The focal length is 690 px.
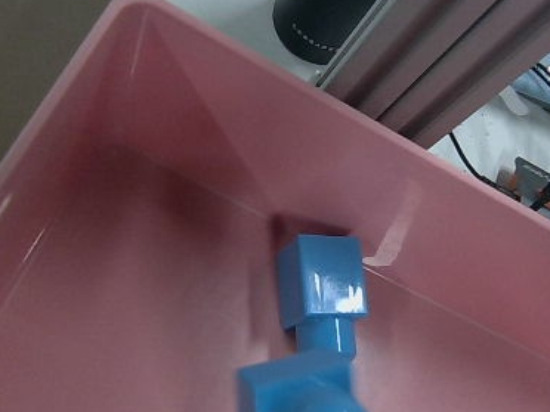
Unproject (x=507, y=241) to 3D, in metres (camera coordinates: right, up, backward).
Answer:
(0.102, -0.016, -0.294)

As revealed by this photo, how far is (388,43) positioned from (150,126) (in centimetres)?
11.1

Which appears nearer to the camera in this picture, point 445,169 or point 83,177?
point 445,169

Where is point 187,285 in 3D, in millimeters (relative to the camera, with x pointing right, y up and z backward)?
(-40, -36, -320)

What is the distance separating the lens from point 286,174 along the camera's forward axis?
31.1cm

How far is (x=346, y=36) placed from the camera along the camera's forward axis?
19.36 inches

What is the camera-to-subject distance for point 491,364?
35.9cm

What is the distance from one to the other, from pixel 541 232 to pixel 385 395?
0.372 ft

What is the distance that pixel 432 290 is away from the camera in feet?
1.155

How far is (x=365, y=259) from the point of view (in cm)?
35.0

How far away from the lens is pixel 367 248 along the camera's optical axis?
34.1cm

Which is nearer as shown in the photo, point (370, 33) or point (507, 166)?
point (370, 33)

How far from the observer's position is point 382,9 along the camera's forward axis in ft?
0.911

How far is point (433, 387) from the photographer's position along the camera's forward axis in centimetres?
34.3

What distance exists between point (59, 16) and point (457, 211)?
21.5 centimetres

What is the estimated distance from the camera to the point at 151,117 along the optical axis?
1.006 ft

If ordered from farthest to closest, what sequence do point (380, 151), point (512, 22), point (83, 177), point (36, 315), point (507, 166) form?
point (507, 166) > point (83, 177) > point (36, 315) > point (380, 151) > point (512, 22)

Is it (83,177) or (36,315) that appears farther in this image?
(83,177)

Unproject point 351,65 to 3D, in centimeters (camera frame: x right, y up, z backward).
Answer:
(3.4, 6.3, -30.4)

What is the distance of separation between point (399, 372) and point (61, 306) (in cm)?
16.2

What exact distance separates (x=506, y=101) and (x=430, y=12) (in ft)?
1.162

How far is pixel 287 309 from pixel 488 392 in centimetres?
12.2

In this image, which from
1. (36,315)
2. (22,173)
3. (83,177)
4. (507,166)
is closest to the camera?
(22,173)
